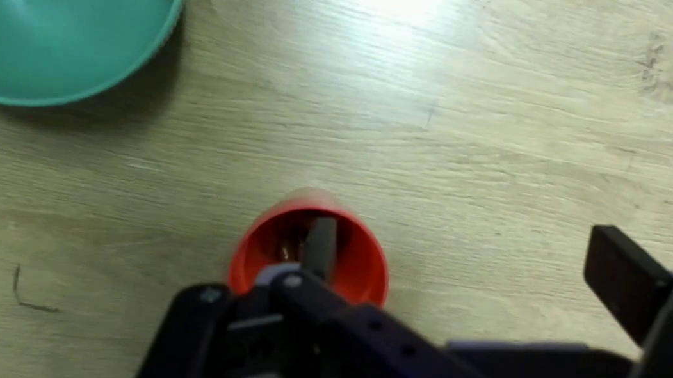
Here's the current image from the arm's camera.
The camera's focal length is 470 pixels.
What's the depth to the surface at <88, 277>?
31.8 centimetres.

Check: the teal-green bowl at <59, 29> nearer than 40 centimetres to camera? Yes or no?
Yes.

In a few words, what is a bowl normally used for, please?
Holding food

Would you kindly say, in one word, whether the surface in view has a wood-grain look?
Yes

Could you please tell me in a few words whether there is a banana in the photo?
No, there isn't.

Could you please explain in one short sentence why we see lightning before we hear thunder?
Light travels much faster than sound.

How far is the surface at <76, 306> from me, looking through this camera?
32.0 centimetres.

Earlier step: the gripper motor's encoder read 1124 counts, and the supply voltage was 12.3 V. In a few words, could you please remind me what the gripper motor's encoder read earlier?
1124 counts

